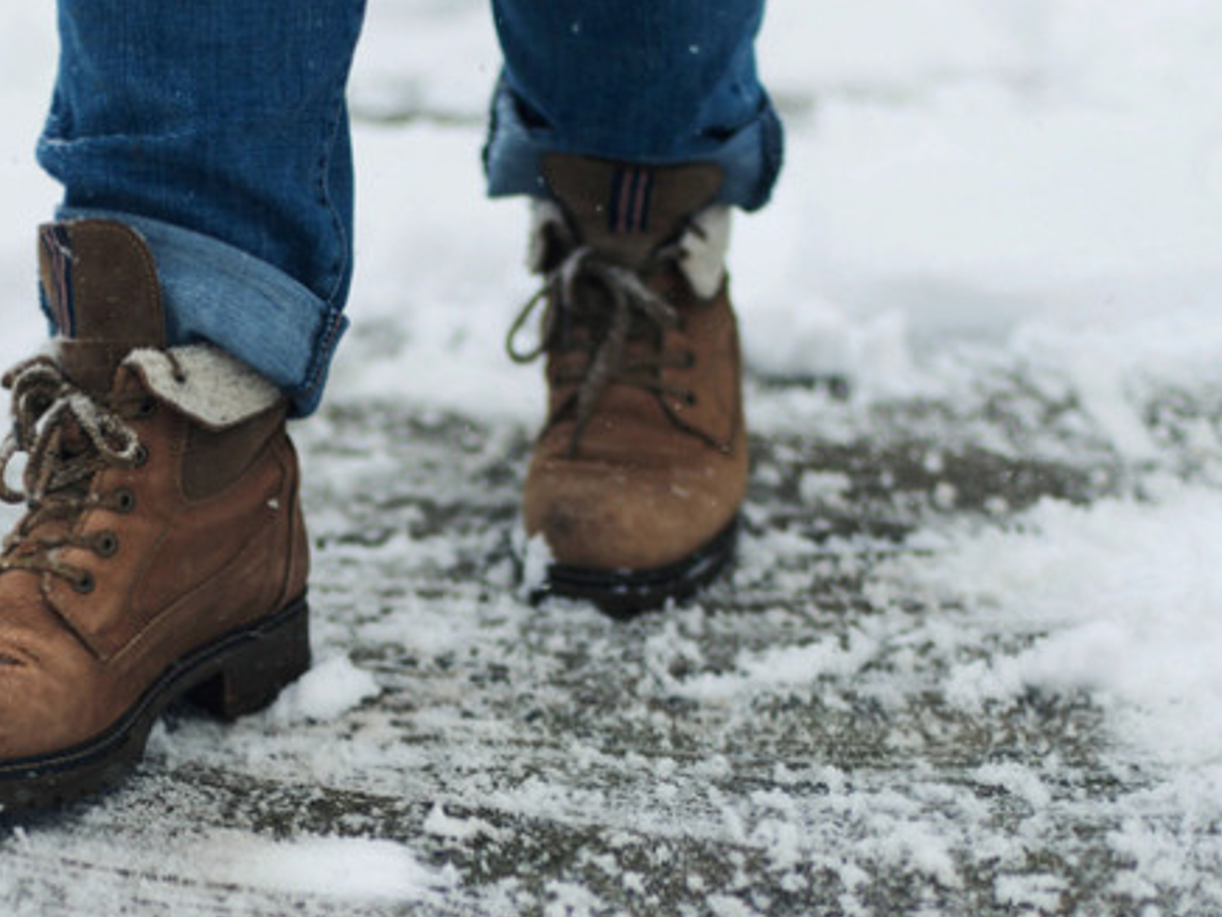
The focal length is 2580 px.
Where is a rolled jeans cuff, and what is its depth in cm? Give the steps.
Location: (727, 152)
Edges: (483, 150), (780, 158)
Apparent size = √((780 - 483)² + (158 - 150)²) = 297 px
Physical size ≈ 17.3 cm
Depth = focal length · physical size / apparent size = 2580 · 17.3 / 297 = 150.3 cm
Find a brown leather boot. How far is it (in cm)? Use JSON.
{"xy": [99, 565], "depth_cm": 120.2}
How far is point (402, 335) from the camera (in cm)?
180.6
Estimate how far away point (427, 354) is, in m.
1.775
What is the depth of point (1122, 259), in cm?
182.6
